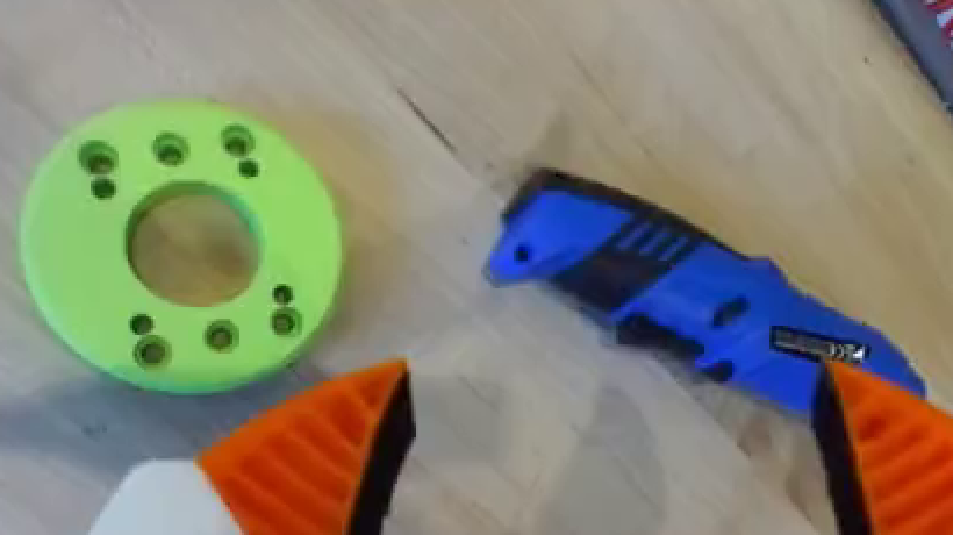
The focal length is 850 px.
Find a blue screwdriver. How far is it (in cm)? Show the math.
Location: (705, 305)
Opposite edges: (685, 364), (739, 253)
Size in the image = sqrt((739 - 685)**2 + (364 - 253)**2) = 123 px
True size ~ 4.7 cm
Depth = focal length * true size / size in the image = 850 * 4.7 / 123 = 32.5 cm
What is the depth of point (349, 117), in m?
0.30
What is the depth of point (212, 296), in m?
0.27
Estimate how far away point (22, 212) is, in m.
0.23
